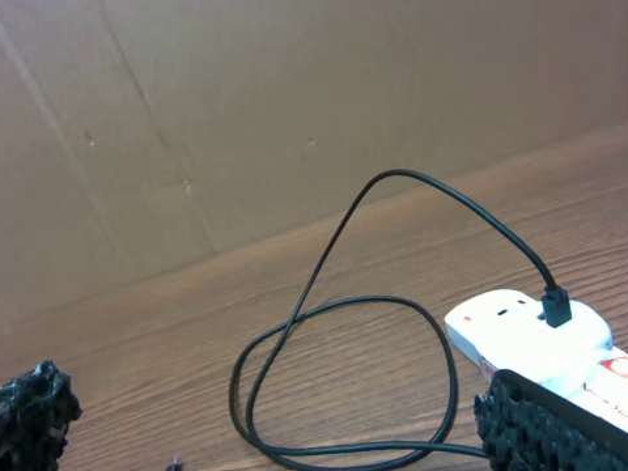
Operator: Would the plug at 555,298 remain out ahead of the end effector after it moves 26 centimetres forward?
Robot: no
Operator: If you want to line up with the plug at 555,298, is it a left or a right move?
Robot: right
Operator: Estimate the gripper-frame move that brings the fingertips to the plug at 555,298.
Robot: 15.4 centimetres right, 6.2 centimetres down, 13.2 centimetres forward
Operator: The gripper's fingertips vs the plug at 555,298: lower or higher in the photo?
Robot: lower
